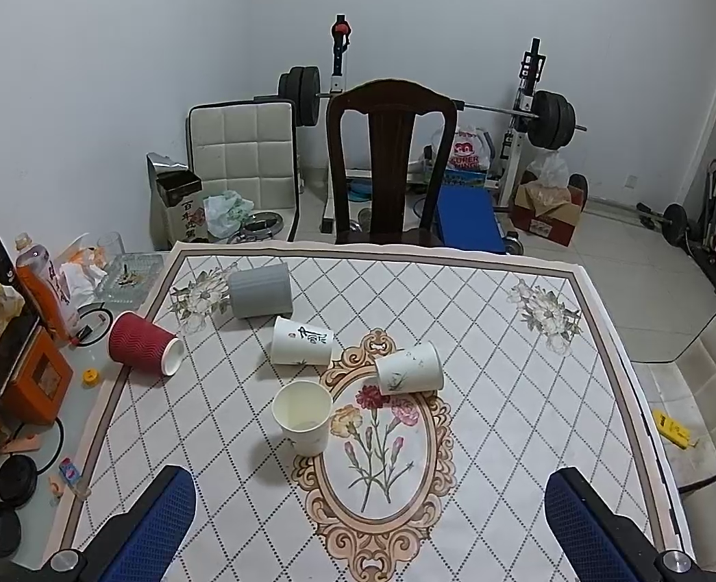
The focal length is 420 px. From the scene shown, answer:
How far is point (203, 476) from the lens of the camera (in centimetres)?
50.5

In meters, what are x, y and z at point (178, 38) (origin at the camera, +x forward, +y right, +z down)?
(1.232, -0.641, -0.933)

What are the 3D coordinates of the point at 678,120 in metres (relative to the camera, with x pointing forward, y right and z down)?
(2.132, 2.175, -1.285)

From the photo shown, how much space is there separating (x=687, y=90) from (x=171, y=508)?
10.792ft

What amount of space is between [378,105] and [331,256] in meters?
0.699

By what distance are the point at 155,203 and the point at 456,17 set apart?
181.3cm

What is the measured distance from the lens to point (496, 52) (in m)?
2.037

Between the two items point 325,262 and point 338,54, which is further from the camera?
point 338,54

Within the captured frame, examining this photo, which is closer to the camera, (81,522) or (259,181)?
(81,522)

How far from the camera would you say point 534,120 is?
78.58 inches

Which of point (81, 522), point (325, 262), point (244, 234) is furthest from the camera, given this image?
point (244, 234)

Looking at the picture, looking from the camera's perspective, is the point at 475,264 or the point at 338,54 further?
the point at 338,54

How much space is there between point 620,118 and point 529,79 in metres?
0.837

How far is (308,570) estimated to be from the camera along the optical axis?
0.417 metres

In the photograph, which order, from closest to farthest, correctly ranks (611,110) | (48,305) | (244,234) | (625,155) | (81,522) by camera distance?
(81,522)
(48,305)
(244,234)
(611,110)
(625,155)

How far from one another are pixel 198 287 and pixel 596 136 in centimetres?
261.7

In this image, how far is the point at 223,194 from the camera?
5.006 ft

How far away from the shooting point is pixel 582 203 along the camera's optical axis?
2.204m

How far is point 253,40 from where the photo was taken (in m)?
2.003

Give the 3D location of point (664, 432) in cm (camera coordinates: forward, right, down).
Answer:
(85.2, 81.0, 34.5)

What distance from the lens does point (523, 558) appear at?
0.423 metres

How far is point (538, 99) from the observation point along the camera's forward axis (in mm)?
1961

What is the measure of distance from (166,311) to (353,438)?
434mm
